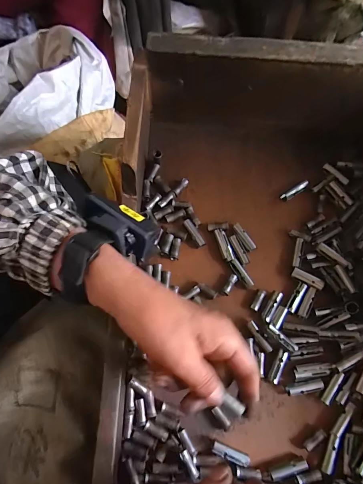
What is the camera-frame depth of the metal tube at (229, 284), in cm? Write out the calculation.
Edge pixels: (236, 275), (223, 294)
Real size across the view: about 2.6 cm
Size in the image = sqrt((236 - 223)^2 + (294 - 275)^2) = 23 px
Focal length: about 300 px
Depth = focal length * real size / size in the image = 300 * 2.6 / 23 = 33.9 cm
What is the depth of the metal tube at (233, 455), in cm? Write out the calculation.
Edge pixels: (212, 446), (250, 463)
Real size across the view: about 4.1 cm
Size in the image = sqrt((250 - 212)^2 + (463 - 446)^2) = 42 px
Depth = focal length * real size / size in the image = 300 * 4.1 / 42 = 29.3 cm
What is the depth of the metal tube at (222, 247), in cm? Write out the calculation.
Edge pixels: (218, 229), (229, 261)
Real size across the view: about 4.0 cm
Size in the image = sqrt((229 - 218)^2 + (261 - 229)^2) = 34 px
Depth = focal length * real size / size in the image = 300 * 4.0 / 34 = 35.3 cm
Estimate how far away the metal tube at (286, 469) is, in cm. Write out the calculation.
Edge pixels: (271, 477), (307, 462)
Real size across the view: about 3.8 cm
Size in the image = sqrt((307 - 271)^2 + (477 - 462)^2) = 39 px
Depth = focal length * real size / size in the image = 300 * 3.8 / 39 = 29.2 cm
